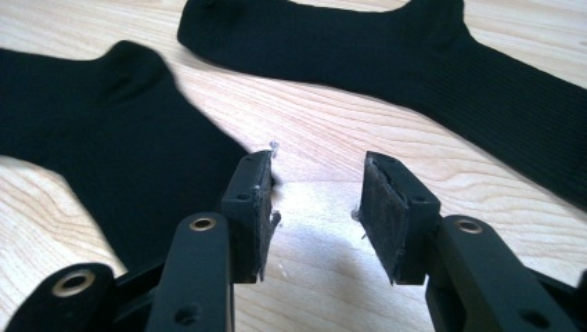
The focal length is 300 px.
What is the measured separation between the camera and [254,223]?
0.073 meters

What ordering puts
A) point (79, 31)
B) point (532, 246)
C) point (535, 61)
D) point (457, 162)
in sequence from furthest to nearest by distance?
point (79, 31) → point (535, 61) → point (457, 162) → point (532, 246)

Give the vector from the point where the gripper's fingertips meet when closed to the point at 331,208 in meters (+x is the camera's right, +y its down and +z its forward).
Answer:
(0.008, 0.013, 0.023)

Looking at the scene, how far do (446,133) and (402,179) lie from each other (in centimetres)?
9.3

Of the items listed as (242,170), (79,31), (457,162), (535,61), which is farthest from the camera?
(79,31)

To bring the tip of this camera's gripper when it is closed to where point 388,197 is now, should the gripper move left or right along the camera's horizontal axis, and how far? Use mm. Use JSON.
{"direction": "right", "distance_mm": 17}

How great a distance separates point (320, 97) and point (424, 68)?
0.215 feet

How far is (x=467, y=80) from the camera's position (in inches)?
6.80

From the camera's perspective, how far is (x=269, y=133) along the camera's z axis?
161mm

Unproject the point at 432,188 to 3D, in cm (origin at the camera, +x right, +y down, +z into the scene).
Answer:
(6.4, 1.1, 13.9)

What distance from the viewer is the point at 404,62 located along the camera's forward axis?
183mm

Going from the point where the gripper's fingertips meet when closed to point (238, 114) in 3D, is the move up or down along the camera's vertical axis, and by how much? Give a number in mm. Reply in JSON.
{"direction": "up", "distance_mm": 36}

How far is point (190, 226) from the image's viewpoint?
0.223 ft

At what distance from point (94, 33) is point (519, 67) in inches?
11.30

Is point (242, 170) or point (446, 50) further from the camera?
point (446, 50)

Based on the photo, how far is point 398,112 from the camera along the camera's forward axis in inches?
6.54

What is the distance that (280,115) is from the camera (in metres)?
0.168

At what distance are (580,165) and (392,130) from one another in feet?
0.275

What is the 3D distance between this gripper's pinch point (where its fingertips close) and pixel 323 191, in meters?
0.029

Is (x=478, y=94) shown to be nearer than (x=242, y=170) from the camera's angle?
No

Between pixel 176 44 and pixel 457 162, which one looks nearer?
pixel 457 162

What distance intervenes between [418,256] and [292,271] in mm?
59

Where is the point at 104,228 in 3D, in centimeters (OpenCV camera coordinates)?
(-8.4, 2.8, 13.4)

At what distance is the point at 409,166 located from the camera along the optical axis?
0.479ft

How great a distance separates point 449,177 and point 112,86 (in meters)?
0.195

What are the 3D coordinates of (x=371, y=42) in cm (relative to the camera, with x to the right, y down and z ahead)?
(5.1, -8.0, 19.5)

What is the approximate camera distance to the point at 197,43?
19.3 centimetres
